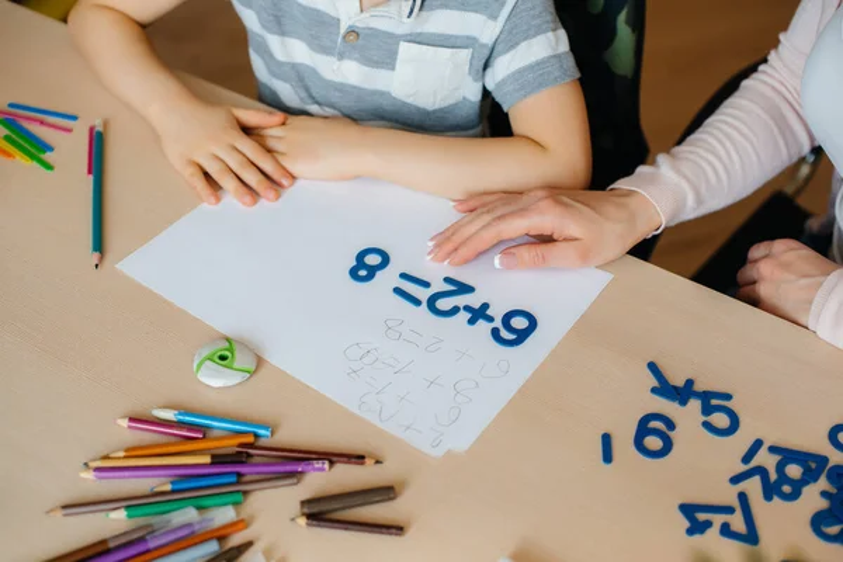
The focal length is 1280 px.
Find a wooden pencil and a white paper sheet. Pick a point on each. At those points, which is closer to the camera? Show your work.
Wooden pencil: at (170, 495), depth ≈ 77.8 cm
White paper sheet: at (363, 319), depth ≈ 87.9 cm
Compare the depths: 77.8 < 87.9
Closer to the camera: wooden pencil
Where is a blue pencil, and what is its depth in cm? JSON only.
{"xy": [212, 422], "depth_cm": 81.1}
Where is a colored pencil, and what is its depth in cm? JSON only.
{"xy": [205, 469], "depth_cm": 78.8}
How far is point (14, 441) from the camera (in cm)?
80.5
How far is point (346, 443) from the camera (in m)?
0.809
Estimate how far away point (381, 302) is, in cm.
89.1
